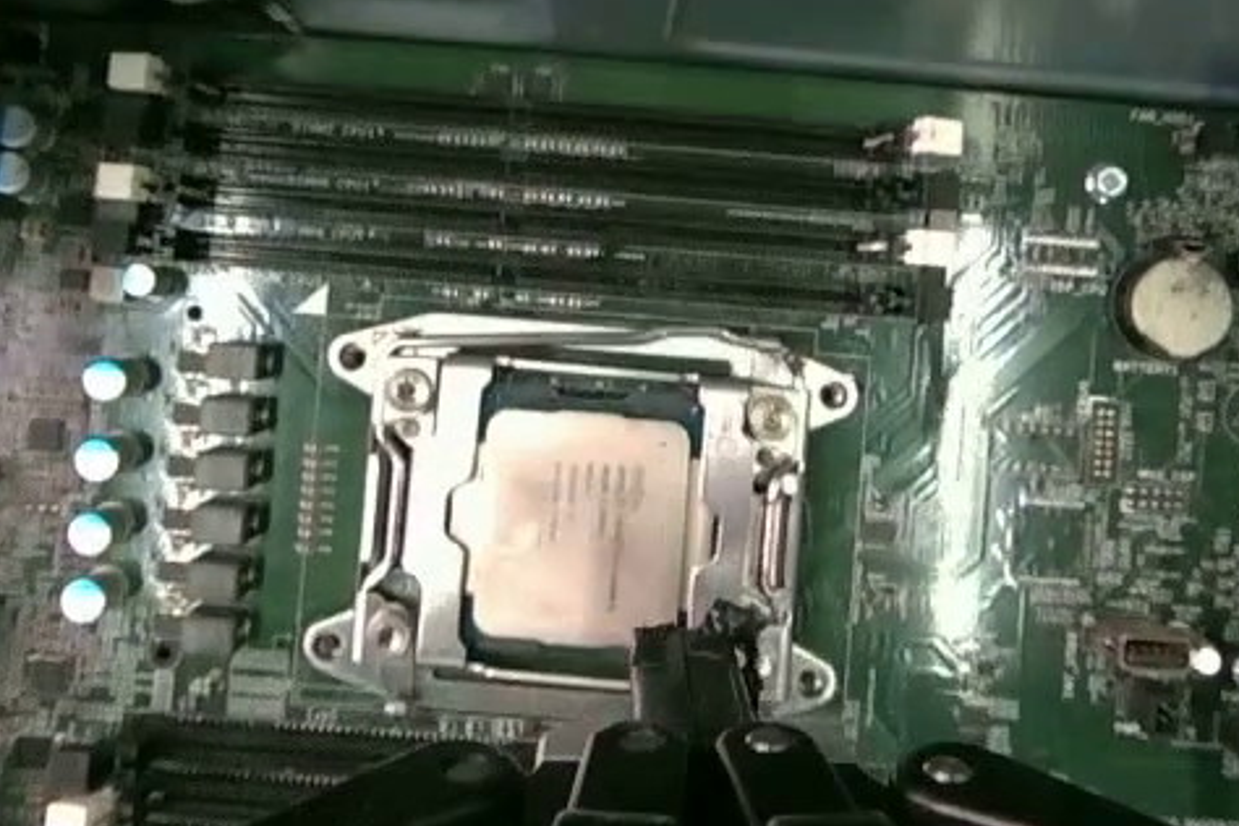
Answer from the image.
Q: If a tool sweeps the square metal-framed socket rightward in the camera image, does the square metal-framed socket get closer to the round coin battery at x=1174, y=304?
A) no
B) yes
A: B) yes
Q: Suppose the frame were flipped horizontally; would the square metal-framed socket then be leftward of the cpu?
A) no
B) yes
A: B) yes
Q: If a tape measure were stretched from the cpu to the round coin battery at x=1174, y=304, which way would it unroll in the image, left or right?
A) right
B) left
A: A) right
